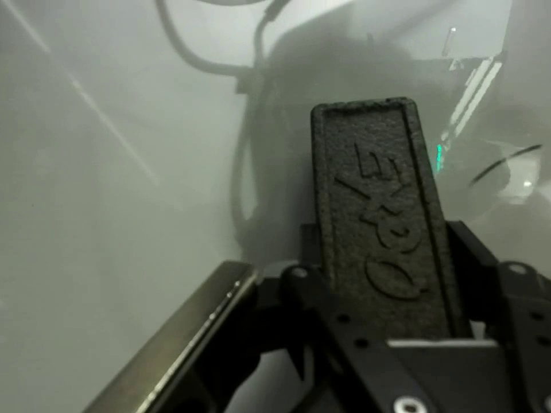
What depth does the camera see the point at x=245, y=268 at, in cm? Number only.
12.2

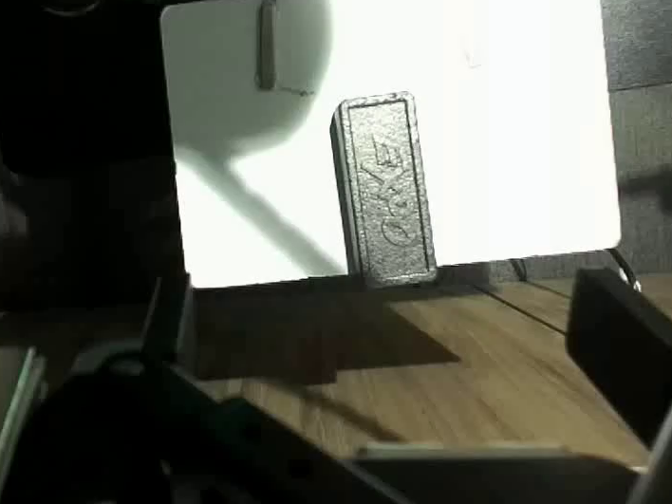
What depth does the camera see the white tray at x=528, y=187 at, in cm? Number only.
48.9

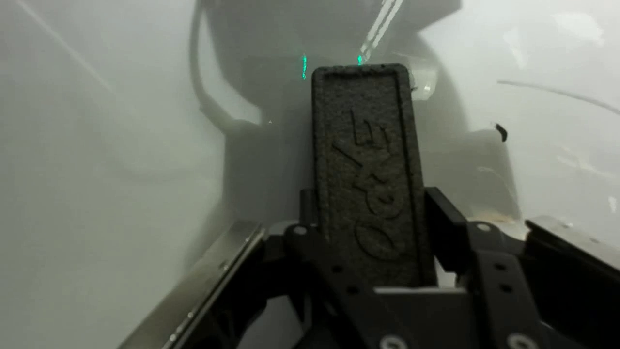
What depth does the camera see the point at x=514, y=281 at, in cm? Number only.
9.1

